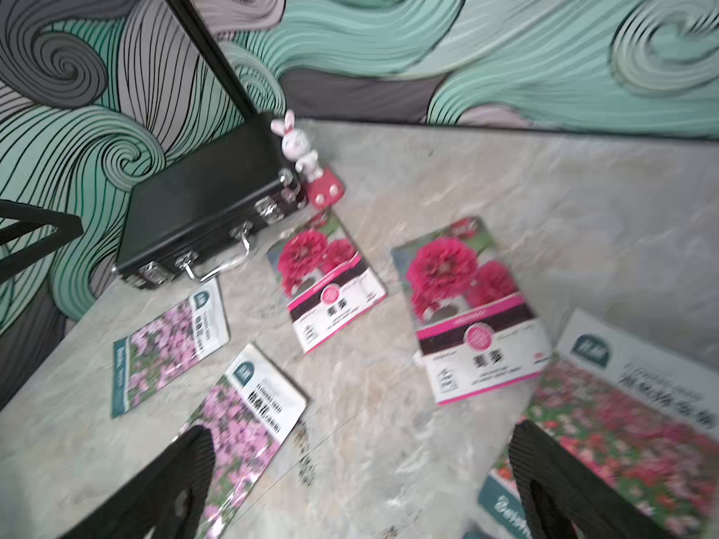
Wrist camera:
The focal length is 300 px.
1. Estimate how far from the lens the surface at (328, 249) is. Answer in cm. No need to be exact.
About 41 centimetres.
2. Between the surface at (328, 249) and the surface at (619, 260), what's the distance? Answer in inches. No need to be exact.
About 12 inches.
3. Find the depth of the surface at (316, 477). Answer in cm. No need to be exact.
About 27 centimetres.
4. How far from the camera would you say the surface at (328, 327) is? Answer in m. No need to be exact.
About 0.35 metres.
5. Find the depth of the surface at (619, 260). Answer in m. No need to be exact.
About 0.29 metres.
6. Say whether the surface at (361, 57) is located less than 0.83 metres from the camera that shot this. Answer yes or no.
Yes.
